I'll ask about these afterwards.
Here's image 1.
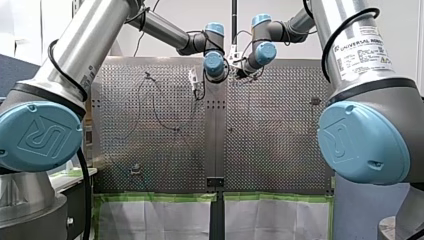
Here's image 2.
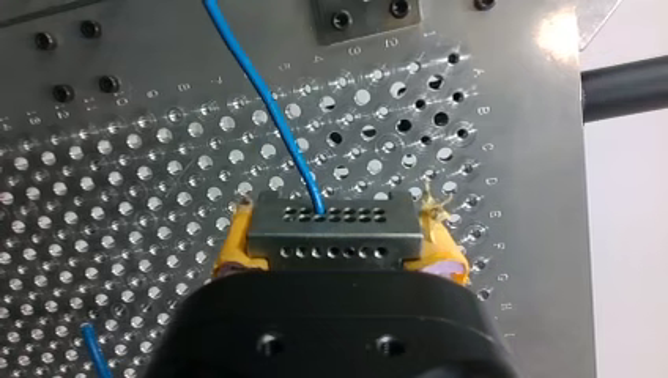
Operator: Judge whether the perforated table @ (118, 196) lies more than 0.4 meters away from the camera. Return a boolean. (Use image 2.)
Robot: false
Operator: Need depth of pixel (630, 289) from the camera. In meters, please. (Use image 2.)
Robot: 0.315 meters
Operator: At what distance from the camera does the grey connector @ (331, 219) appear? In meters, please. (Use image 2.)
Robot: 0.119 meters
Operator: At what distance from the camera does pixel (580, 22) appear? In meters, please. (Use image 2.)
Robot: 0.266 meters
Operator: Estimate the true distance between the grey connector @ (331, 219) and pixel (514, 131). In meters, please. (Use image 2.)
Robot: 0.198 meters
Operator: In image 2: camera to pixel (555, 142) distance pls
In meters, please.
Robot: 0.278 meters
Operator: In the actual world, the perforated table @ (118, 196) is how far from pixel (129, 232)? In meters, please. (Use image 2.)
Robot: 0.025 meters
